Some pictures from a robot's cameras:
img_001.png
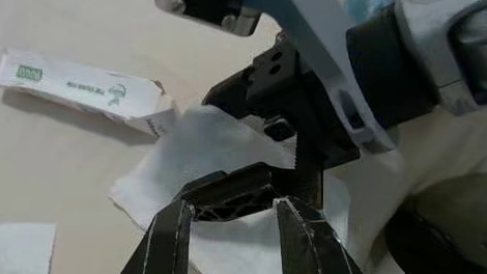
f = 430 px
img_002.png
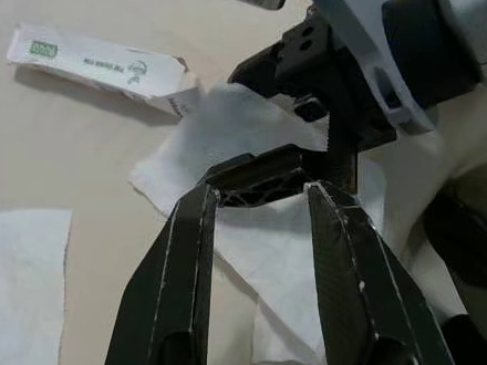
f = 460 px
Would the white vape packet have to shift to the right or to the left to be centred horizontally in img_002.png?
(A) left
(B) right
B

